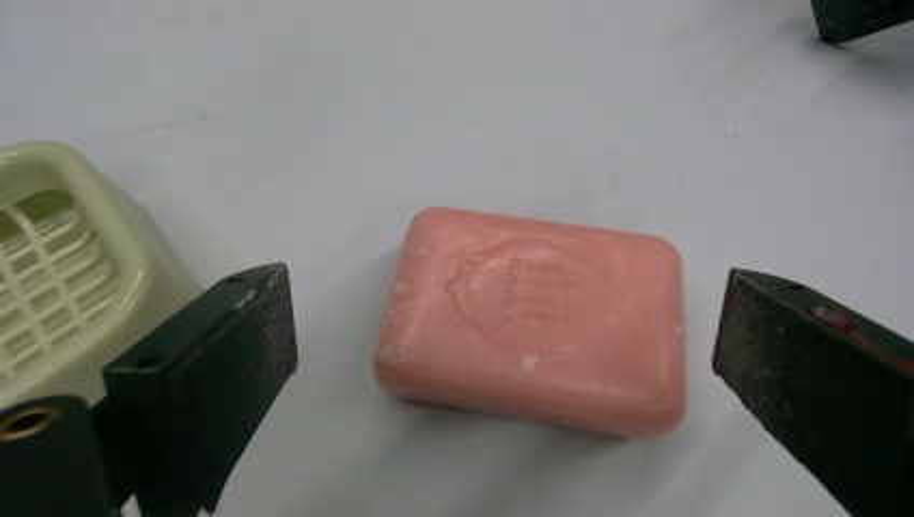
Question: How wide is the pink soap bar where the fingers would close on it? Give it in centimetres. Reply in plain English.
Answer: I'd put it at 7.3 centimeters.

